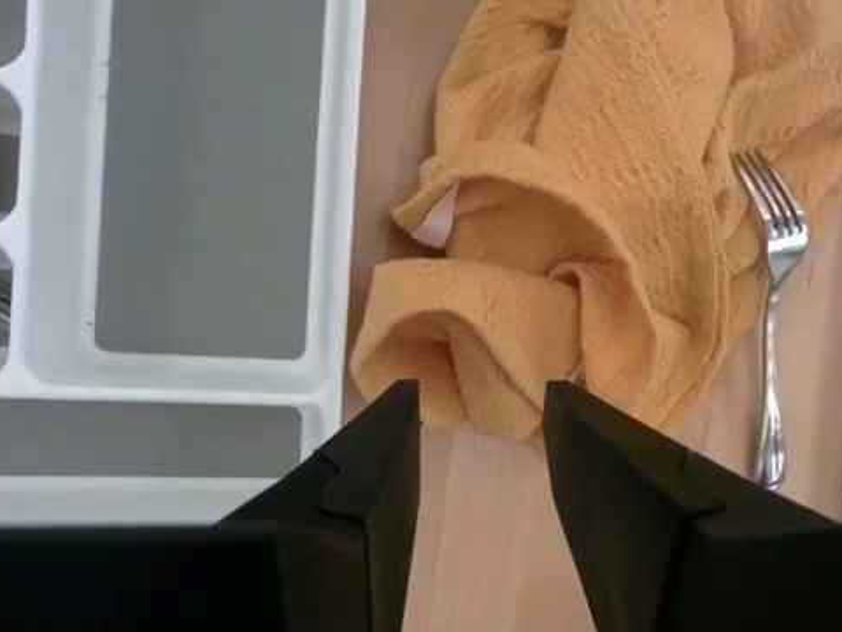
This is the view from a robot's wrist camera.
- Would the fork seen at (x=770, y=316) require a move to the left to line up with the stationary gripper?
A. Yes
B. No
- A
- does moving the yellow cloth seen at (x=607, y=229) to the fork seen at (x=770, y=316) mean bringing it closer to the camera or farther from the camera?
A. farther
B. closer
- A
- Does the yellow cloth seen at (x=607, y=229) have to shift right to be in line with the gripper, which stays put?
A. Yes
B. No
- B
